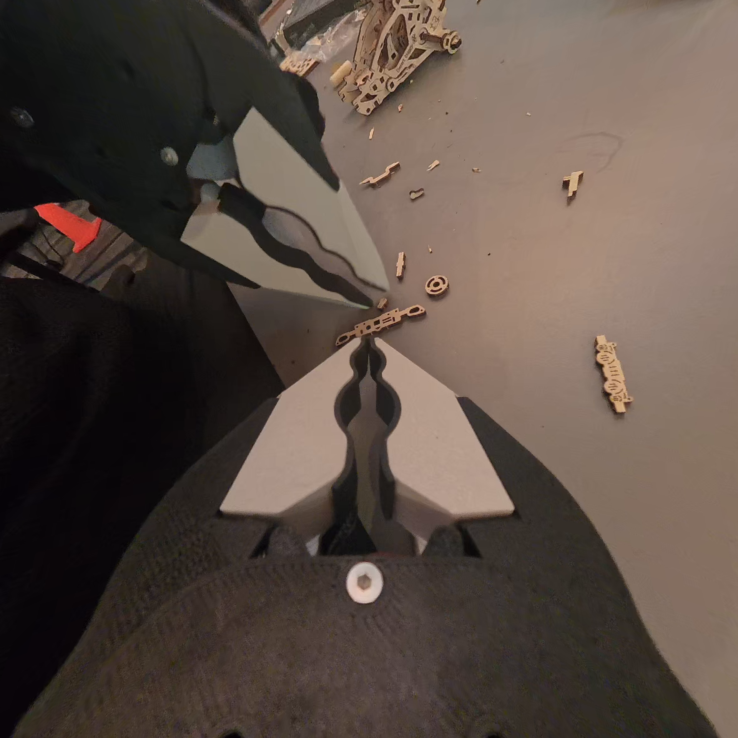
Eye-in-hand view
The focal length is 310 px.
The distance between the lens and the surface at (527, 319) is 148 mm.
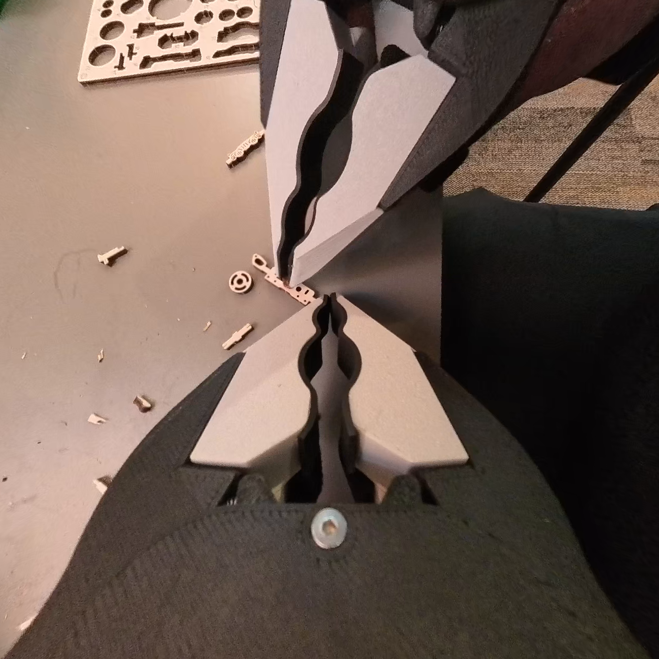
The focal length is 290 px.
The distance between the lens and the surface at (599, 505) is 122 mm.
